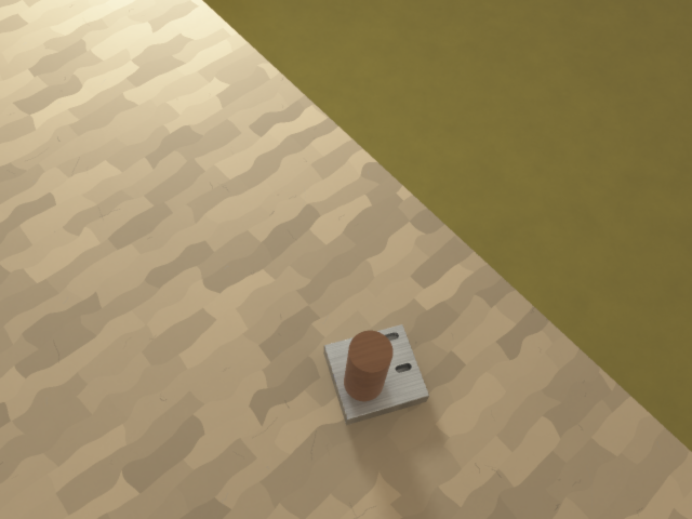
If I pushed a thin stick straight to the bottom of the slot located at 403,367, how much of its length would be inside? 0.01 m
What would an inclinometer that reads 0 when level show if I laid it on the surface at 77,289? 0 degrees
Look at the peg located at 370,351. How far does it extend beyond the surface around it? 0.07 m
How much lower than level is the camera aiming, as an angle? 61 degrees
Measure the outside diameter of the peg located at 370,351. 0.03 m
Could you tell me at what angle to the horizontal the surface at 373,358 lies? 0 degrees
